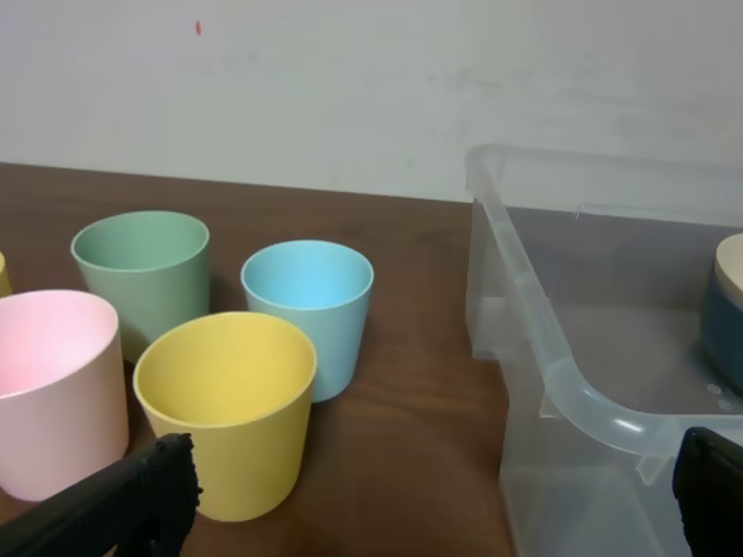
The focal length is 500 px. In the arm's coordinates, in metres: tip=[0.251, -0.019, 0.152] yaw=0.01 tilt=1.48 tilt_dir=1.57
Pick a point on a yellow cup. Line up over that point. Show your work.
Yellow cup: at (229, 404)
Where the gripper would land: below the image
Gap right in the image: about -0.090 m
Gap up in the image: about 0.135 m
Image right, in the arm's axes = (cos(yaw), sin(yaw)) = (cos(0.01), sin(0.01)) = (1.000, 0.010)
Image up, in the arm's axes = (-sin(yaw), cos(yaw)) = (-0.010, 1.000)
Move = gap right * image right + gap up * image up = -0.090 * (1.000, 0.010) + 0.135 * (-0.010, 1.000) = (-0.091, 0.134) m
Goal = tip + move = (0.251, -0.019) + (-0.091, 0.134) = (0.160, 0.115) m
Length of the move = sqrt((-0.091)^2 + 0.134^2) = 0.162 m
Lined up before the move (within 0.02 m)? 0.162 >= 0.02, so no
